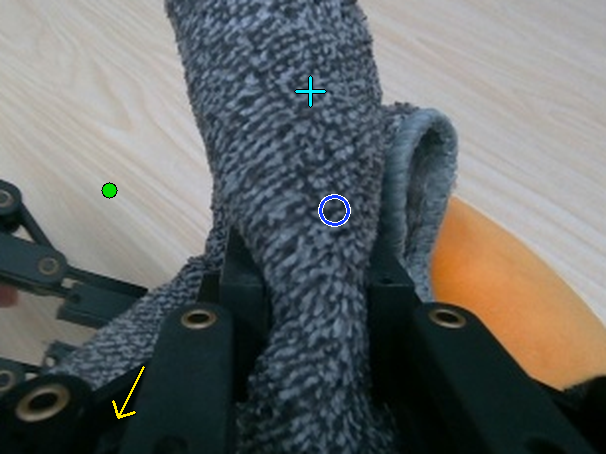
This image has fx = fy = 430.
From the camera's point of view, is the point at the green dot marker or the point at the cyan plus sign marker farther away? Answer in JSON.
{"estimate": "point at the green dot marker"}
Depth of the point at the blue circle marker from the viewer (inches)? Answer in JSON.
{"estimate_in": 2.9}
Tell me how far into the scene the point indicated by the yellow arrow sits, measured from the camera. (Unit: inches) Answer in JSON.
{"estimate_in": 2.5}
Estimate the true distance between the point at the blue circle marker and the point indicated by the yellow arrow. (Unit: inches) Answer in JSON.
{"estimate_in": 1.9}
